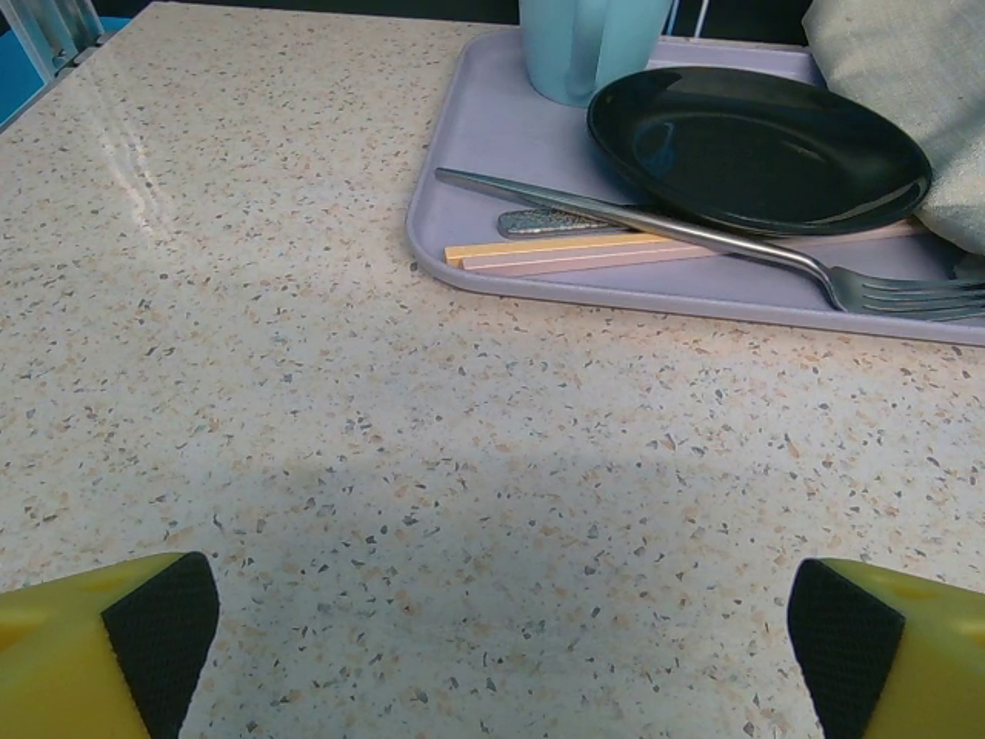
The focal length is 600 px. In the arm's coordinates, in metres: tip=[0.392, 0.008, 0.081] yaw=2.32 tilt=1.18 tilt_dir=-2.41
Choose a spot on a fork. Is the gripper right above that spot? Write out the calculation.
Fork: pixel (853, 291)
Going straight down, the gripper lands at: (486, 695)
Gap right in the image ~ 0.137 m
Gap up in the image ~ 0.139 m
Image right, in the arm's axes = (cos(yaw), sin(yaw)) = (cos(2.32), sin(2.32)) = (-0.681, 0.732)
Image up, in the arm's axes = (-sin(yaw), cos(yaw)) = (-0.732, -0.681)
Move = gap right * image right + gap up * image up = 0.137 * (-0.681, 0.732) + 0.139 * (-0.732, -0.681) = (-0.195, 0.006) m
New position = tip + move = (0.392, 0.008) + (-0.195, 0.006) = (0.197, 0.014) m
Distance to move = sqrt((-0.195)**2 + 0.006**2) = 0.195 m
Lined up (within 0.02 m)? 0.195 >= 0.02, so no
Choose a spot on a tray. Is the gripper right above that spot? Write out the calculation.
Tray: pixel (497, 127)
Going straight down, the gripper lands at: (486, 695)
Gap right in the image ~ -0.001 m
Gap up in the image ~ 0.255 m
Image right, in the arm's axes = (cos(yaw), sin(yaw)) = (cos(2.32), sin(2.32)) = (-0.681, 0.732)
Image up, in the arm's axes = (-sin(yaw), cos(yaw)) = (-0.732, -0.681)
Move = gap right * image right + gap up * image up = -0.001 * (-0.681, 0.732) + 0.255 * (-0.732, -0.681) = (-0.186, -0.174) m
New position = tip + move = (0.392, 0.008) + (-0.186, -0.174) = (0.206, -0.166) m
Distance to move = sqrt((-0.186)**2 + (-0.174)**2) = 0.255 m
Lined up (within 0.02 m)? 0.255 >= 0.02, so no
